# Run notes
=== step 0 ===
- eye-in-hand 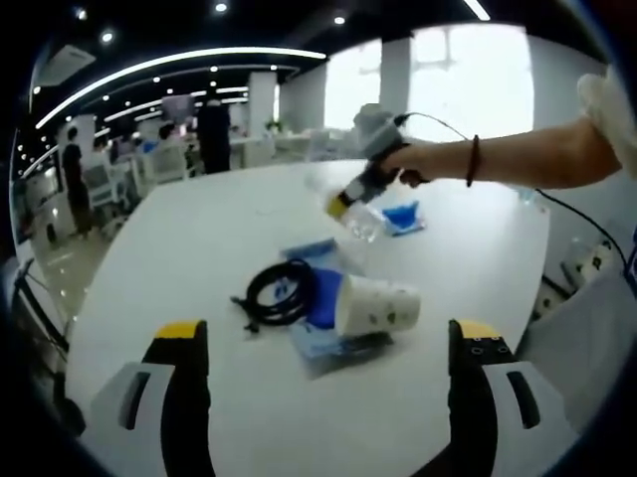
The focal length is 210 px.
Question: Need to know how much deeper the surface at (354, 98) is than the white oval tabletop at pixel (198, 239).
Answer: 2915 mm

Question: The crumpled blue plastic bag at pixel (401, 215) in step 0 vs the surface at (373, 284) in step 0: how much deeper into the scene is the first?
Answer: 280 mm

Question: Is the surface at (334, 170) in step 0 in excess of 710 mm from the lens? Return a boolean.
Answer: True

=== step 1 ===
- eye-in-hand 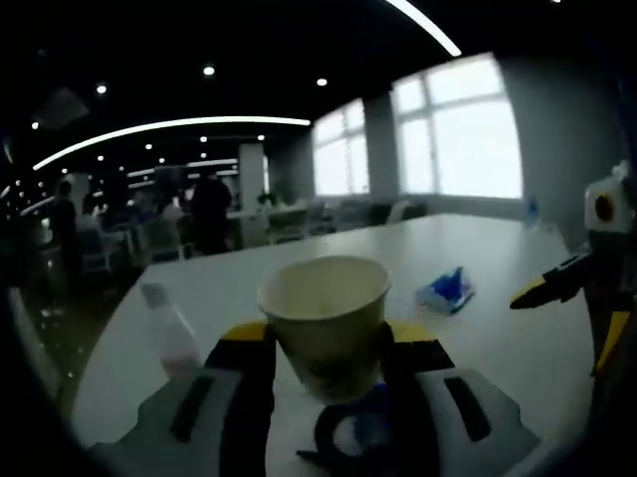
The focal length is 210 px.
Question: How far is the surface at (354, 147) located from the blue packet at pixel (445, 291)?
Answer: 3486 mm

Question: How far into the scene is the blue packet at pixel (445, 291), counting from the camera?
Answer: 381 mm

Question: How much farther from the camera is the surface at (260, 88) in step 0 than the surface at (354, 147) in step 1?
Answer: 1086 mm

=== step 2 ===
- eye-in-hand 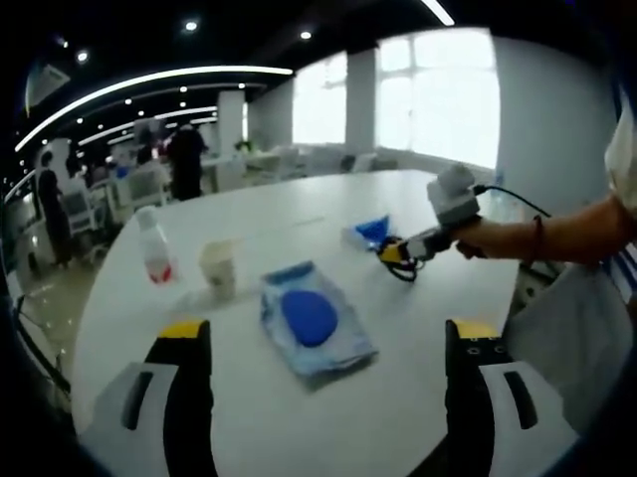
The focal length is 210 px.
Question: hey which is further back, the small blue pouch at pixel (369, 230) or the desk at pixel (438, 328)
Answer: The small blue pouch

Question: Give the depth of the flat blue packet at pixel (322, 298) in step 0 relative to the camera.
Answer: 272 mm

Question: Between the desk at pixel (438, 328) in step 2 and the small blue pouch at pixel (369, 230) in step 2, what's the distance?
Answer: 301 mm

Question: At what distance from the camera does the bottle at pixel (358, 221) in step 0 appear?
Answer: 351 mm

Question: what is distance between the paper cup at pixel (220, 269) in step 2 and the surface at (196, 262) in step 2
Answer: 178 mm

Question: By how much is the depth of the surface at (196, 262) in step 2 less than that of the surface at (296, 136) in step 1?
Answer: 4567 mm

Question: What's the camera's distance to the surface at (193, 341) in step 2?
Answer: 75 mm

